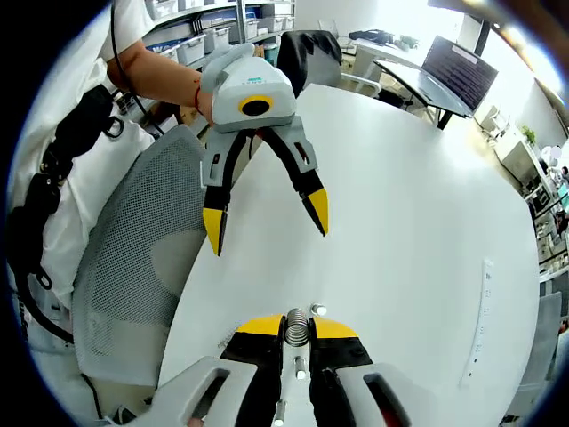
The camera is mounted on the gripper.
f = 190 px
Q: i need the depth for the point at <254, 202>
Measure in inches. Format: JSON
A: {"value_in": 12.2}
Q: The point at <302, 288> or the point at <242, 178>: which one is nearer the camera? Format: JSON
A: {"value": "point at <302, 288>"}
Q: camera to the point at <355, 136> distance pls
Measure in inches. Format: JSON
A: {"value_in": 15.0}
Q: How far is the point at <441, 231> located from the point at <427, 256>, in inches? Format: JSON
A: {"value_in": 2.9}
Q: Between the point at <405, 278> and the point at <302, 288>, how far is it, in inches? Format: JSON
A: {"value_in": 6.7}
Q: Between the point at <242, 178> and the point at <254, 202>, how far is it, in inches? Format: JSON
A: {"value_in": 2.4}
Q: Quick one: depth of the point at <441, 231>, in inches? Format: JSON
A: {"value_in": 11.5}
